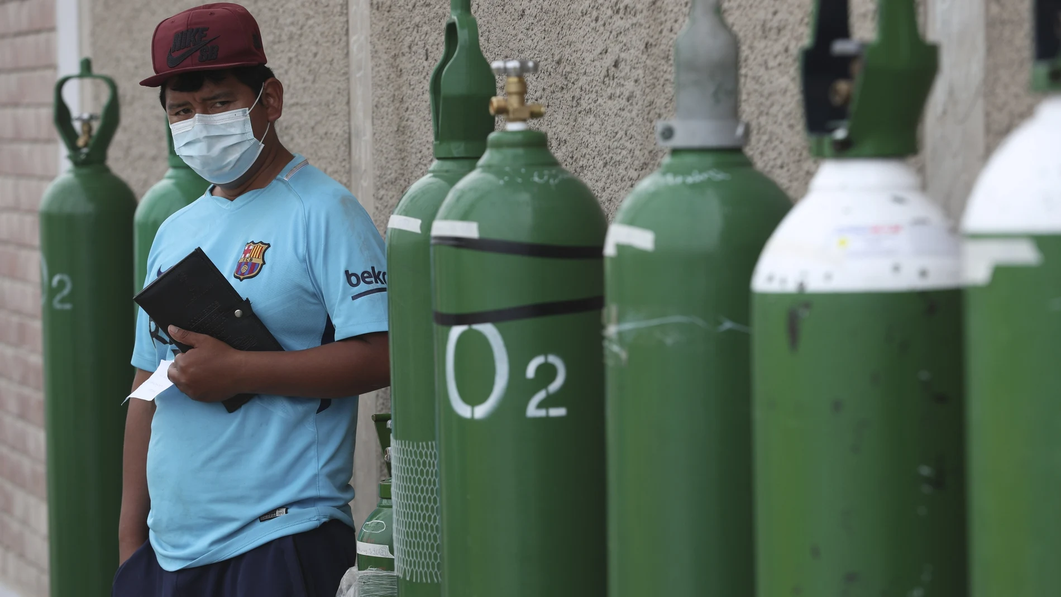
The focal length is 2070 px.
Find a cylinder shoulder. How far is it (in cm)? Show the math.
Position in the image: (860, 244)
Edge pixels: (763, 252), (956, 238)
Span in pixels = √((956 − 763)² + (252 − 238)²) = 194 px
Real span ≈ 21.9 cm
Distance from the camera = focal length × real span / span in pixels = 2070 × 21.9 / 194 = 233.7 cm
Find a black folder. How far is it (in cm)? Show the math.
Position in the image: (205, 309)
Edge pixels: (162, 272), (281, 349)
Span in pixels = √((281 − 162)² + (349 − 272)²) = 142 px
Real span ≈ 22.7 cm
Distance from the camera = focal length × real span / span in pixels = 2070 × 22.7 / 142 = 330.9 cm
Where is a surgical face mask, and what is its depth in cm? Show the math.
Position in the image: (219, 143)
Edge pixels: (173, 146), (264, 139)
Span in pixels = √((264 − 173)² + (146 − 139)²) = 91 px
Real span ≈ 15.2 cm
Distance from the camera = focal length × real span / span in pixels = 2070 × 15.2 / 91 = 345.8 cm
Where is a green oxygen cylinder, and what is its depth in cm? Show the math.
Position in the image: (162, 208)
Edge pixels: (133, 293), (183, 161)
Span in pixels = √((183 − 133)² + (293 − 161)²) = 141 px
Real span ≈ 27.5 cm
Distance from the camera = focal length × real span / span in pixels = 2070 × 27.5 / 141 = 403.7 cm
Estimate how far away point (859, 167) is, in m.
2.37
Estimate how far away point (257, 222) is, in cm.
337.1
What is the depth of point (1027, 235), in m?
2.19
